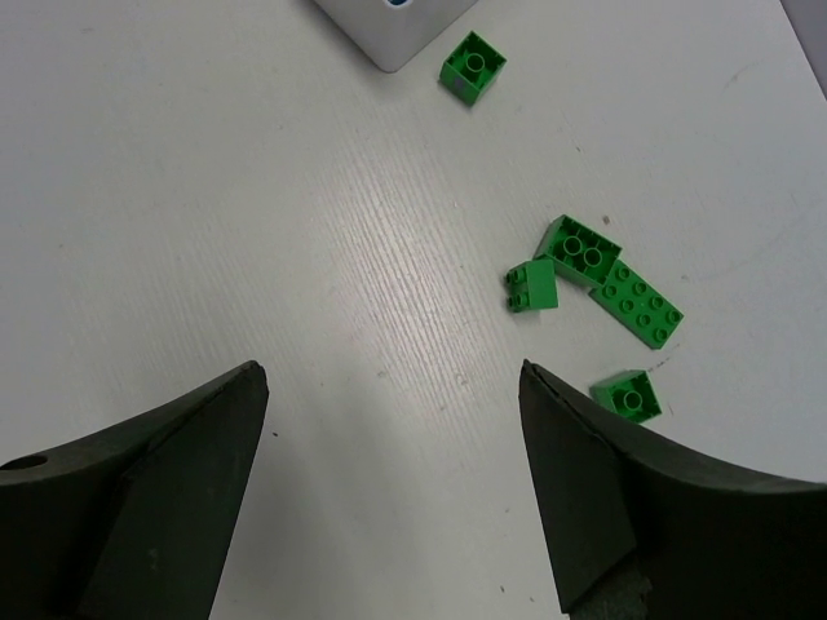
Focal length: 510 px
### would 7 cm of forward travel leave the gripper short of the dark green lego seen at x=584, y=255
yes

### Give the lateral move that would center the gripper on the dark green lego seen at x=584, y=255. A rough figure will do.
12 cm right, approximately.

### What side-to-side motion aligns the claw with the green brick seen at x=627, y=297? A rough figure will do.
Roughly 16 cm right for the green brick seen at x=627, y=297.

### Would a 40 cm advance of the TCP along its approach vector fall short of the green brick seen at x=627, y=297?
no

